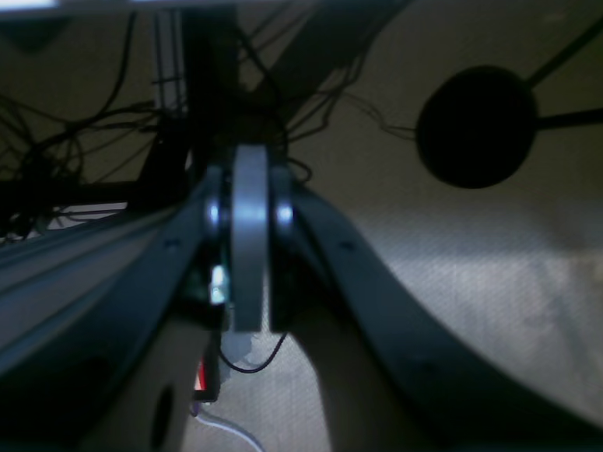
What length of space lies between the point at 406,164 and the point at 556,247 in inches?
13.50

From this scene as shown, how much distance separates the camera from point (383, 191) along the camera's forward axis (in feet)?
2.772

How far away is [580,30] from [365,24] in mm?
403

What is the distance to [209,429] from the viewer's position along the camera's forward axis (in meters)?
0.900

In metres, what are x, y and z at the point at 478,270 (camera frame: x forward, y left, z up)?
(0.887, -0.346, -0.087)

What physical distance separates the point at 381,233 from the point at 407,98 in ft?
0.852

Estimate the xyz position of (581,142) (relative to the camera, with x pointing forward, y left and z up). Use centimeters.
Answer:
(86.3, -52.9, 16.0)

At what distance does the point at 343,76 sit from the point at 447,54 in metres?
0.196

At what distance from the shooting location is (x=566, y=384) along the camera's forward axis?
0.938 meters

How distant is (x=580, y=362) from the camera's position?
0.934 m

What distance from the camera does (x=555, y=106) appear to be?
2.772ft

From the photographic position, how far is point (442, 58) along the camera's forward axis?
0.810 metres

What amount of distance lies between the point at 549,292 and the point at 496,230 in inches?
6.66

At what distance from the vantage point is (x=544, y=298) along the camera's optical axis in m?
0.907

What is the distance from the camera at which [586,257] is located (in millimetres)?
901

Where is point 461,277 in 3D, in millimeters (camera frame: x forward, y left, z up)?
(887, -313, -101)

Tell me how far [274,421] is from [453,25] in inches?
33.65

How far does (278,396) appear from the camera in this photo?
35.42 inches
